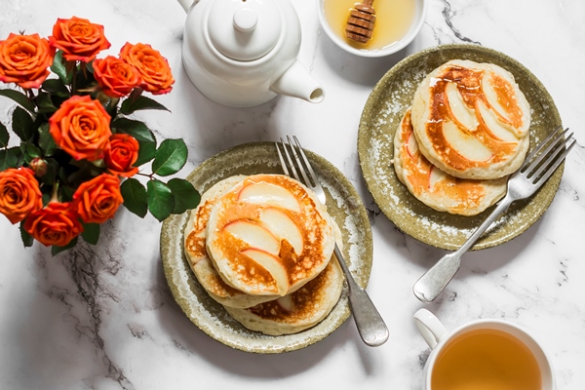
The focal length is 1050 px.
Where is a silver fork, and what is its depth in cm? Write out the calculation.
Location: (355, 292)
Opposite edges: (287, 136), (380, 344)
Size in pixels = √((380 - 287)² + (344 - 136)²) = 228 px
Physical size ≈ 19.3 cm
Depth = focal length × physical size / size in pixels = 1050 × 19.3 / 228 = 88.9 cm
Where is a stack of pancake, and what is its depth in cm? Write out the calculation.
Location: (266, 253)
Opposite edges: (212, 186), (319, 321)
Size in pixels = √((319 - 212)² + (321 - 186)²) = 172 px
Physical size ≈ 14.0 cm
Depth = focal length × physical size / size in pixels = 1050 × 14.0 / 172 = 85.5 cm
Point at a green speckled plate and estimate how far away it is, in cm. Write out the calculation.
Location: (214, 310)
Opposite edges: (184, 310), (350, 183)
Size in pixels = √((350 - 184)² + (310 - 183)²) = 209 px
Physical size ≈ 17.7 cm
Depth = focal length × physical size / size in pixels = 1050 × 17.7 / 209 = 88.9 cm
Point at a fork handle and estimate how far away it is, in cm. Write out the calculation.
Location: (452, 260)
Opposite edges: (418, 298), (511, 197)
Size in pixels = √((511 - 418)² + (298 - 197)²) = 137 px
Physical size ≈ 11.8 cm
Depth = focal length × physical size / size in pixels = 1050 × 11.8 / 137 = 90.4 cm
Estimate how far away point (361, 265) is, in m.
0.906
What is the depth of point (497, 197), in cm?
90.7
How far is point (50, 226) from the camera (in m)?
0.690
